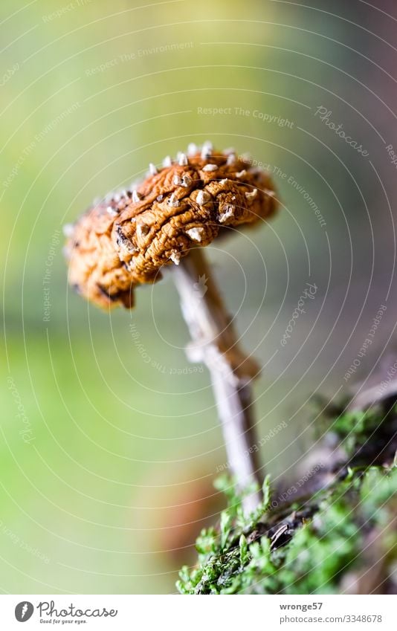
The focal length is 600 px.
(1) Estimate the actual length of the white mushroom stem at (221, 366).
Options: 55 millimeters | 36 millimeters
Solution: 55 millimeters
